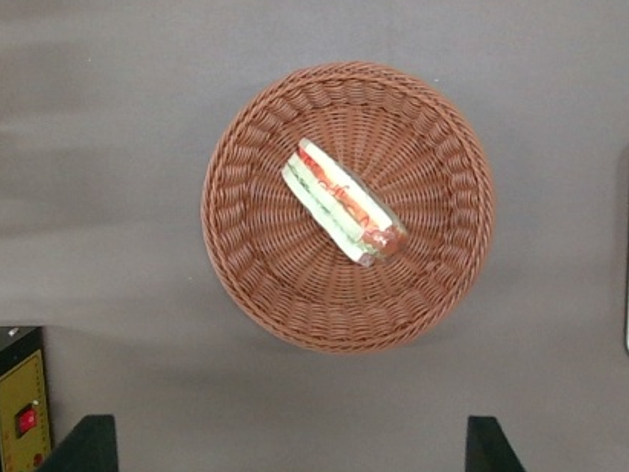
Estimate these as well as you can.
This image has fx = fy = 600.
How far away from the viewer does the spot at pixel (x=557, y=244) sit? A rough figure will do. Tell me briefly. Estimated at 622 mm.
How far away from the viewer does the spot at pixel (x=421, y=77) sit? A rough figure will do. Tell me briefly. Estimated at 600 mm.
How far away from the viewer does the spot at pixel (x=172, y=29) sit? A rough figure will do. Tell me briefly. Estimated at 596 mm.
